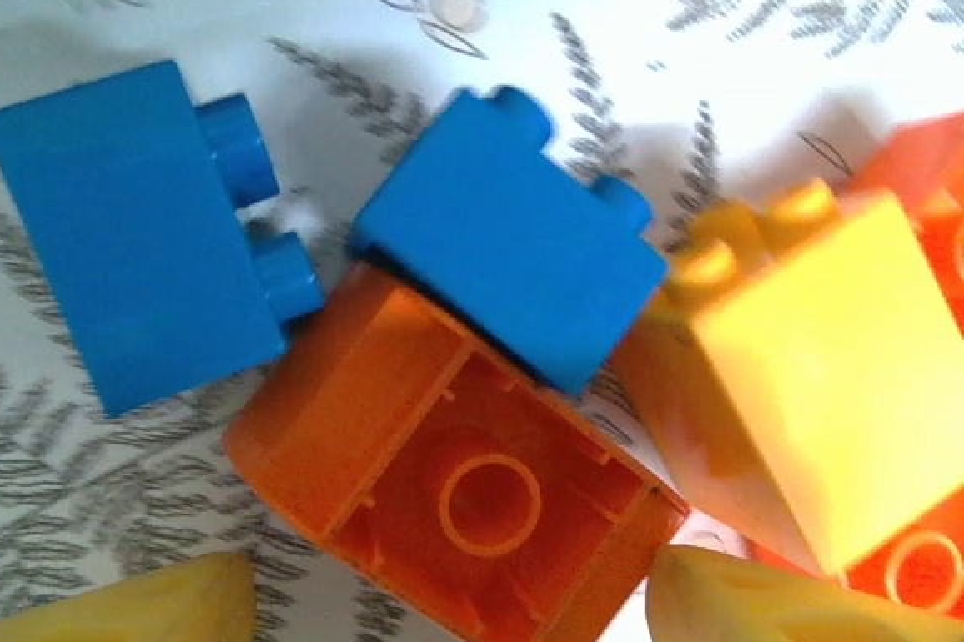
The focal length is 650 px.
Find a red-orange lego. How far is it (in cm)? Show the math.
Position in the image: (399, 441)
Edge pixels: (378, 581), (529, 379)
Size in pixels = sqrt((529 - 378)^2 + (581 - 379)^2) = 252 px
Real size: about 3.1 cm
Depth = focal length * real size / size in pixels = 650 * 3.1 / 252 = 8.0 cm
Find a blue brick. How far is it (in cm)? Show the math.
Position in the image: (539, 255)
Edge pixels: (409, 150), (636, 317)
Size in pixels = sqrt((636 - 409)^2 + (317 - 150)^2) = 282 px
Real size: about 3.1 cm
Depth = focal length * real size / size in pixels = 650 * 3.1 / 282 = 7.1 cm
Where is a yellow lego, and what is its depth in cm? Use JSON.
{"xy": [791, 366], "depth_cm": 7.8}
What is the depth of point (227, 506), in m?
0.097
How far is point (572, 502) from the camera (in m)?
0.089
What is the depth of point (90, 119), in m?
0.068
